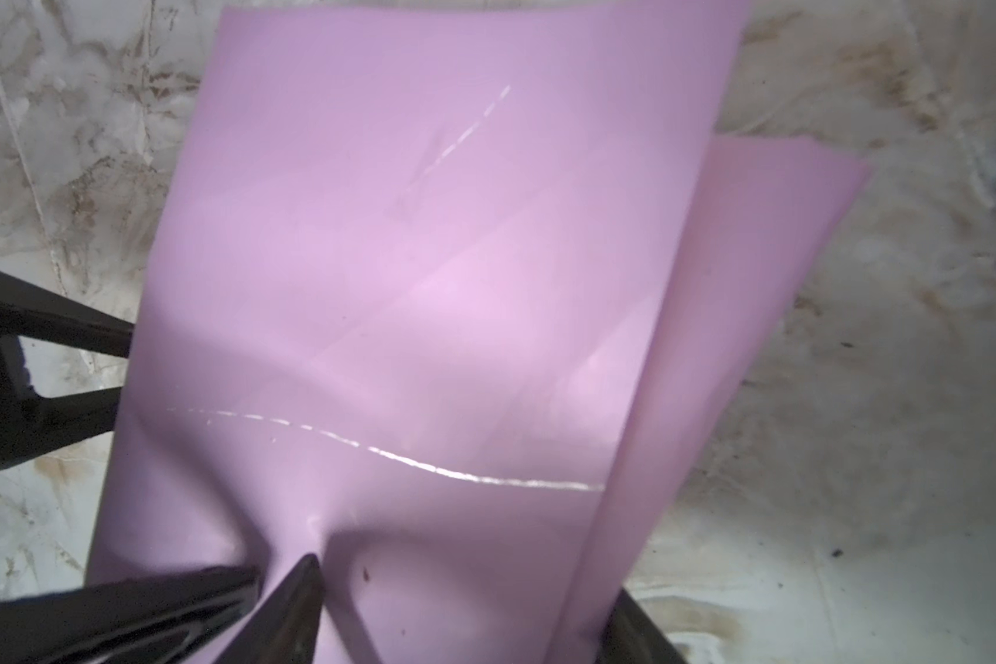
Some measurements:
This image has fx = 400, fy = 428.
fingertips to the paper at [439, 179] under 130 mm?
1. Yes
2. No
1
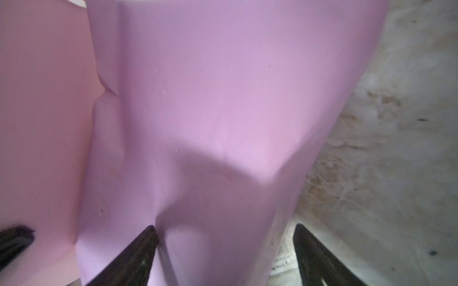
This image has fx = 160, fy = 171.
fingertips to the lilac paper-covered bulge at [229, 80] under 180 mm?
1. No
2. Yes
2
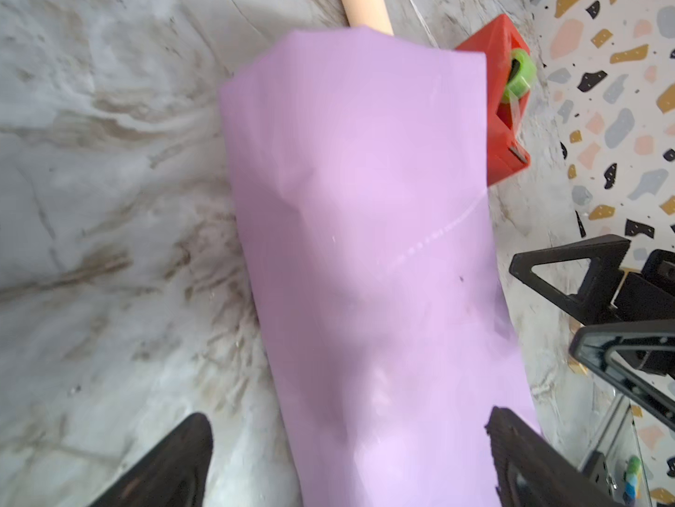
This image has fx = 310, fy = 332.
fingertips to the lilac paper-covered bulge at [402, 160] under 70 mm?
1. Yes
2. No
2
